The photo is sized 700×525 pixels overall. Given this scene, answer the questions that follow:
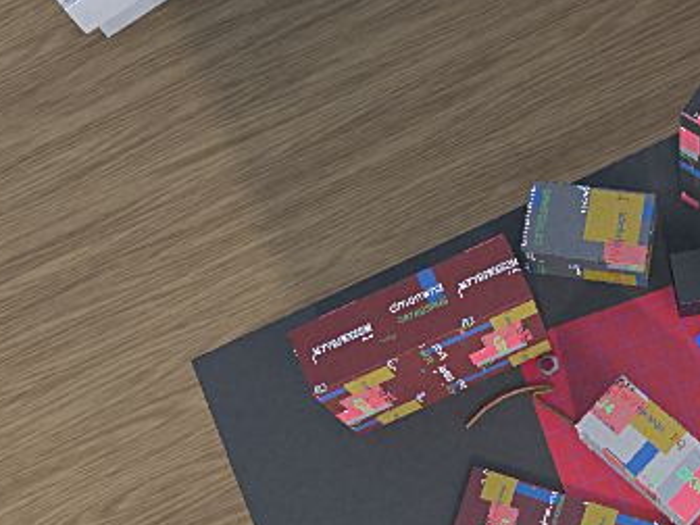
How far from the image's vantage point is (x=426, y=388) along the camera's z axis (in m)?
1.34

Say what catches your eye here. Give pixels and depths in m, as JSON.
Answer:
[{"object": "box", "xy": [588, 232], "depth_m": 1.341}]

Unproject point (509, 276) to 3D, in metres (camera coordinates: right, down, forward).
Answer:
(0.136, 0.012, 1.219)

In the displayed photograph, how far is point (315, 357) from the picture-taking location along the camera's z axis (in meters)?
1.24

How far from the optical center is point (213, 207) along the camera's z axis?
229.4 cm

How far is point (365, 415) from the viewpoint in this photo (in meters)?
1.34

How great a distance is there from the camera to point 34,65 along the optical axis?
2.45 m

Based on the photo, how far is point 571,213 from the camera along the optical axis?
1.35 meters

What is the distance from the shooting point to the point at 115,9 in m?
2.11

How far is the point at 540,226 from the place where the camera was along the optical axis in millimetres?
1353
